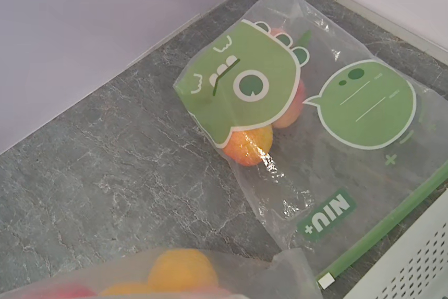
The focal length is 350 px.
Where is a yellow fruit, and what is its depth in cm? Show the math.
Pixel: (249, 144)
Opposite edges: (224, 152), (271, 143)
Apparent size = sqrt((271 - 224)**2 + (152 - 143)**2) = 48 px
Physical size ~ 6.0 cm
Distance from the camera = focal length * physical size / apparent size = 350 * 6.0 / 48 = 43.8 cm
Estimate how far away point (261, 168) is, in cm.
46.2
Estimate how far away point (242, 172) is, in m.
0.466
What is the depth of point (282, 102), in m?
0.421
